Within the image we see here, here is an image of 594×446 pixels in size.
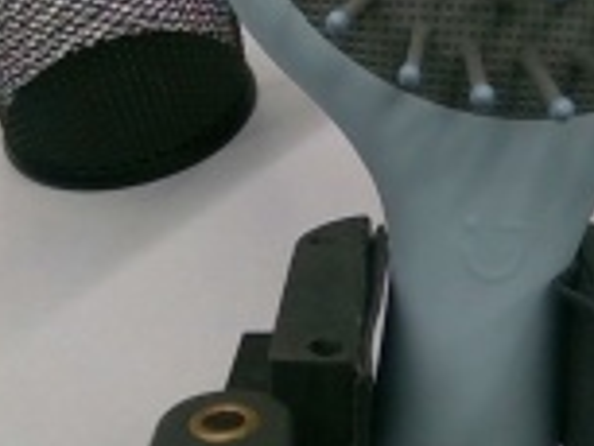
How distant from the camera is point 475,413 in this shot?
3.38 inches

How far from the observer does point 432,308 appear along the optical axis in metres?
0.088

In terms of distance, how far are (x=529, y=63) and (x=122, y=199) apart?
0.190 metres

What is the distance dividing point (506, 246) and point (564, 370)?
0.015m

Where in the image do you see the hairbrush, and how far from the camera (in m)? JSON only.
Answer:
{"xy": [526, 9], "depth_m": 0.077}

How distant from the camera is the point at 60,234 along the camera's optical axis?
0.806 feet

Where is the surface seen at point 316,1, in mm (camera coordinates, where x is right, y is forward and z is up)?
(2, 79, 21)

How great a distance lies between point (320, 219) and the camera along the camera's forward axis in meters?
0.232

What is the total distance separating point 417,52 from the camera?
7.8 centimetres

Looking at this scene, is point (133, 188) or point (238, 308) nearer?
point (238, 308)

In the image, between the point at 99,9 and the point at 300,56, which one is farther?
the point at 99,9

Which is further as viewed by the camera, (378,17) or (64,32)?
(64,32)

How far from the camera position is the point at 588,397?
82mm

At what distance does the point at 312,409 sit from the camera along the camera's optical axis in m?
0.074

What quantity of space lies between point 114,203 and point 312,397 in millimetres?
187

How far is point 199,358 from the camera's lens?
202mm

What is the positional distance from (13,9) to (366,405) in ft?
0.604

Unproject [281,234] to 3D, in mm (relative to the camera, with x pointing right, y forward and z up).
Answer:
(-4, 231, -3)
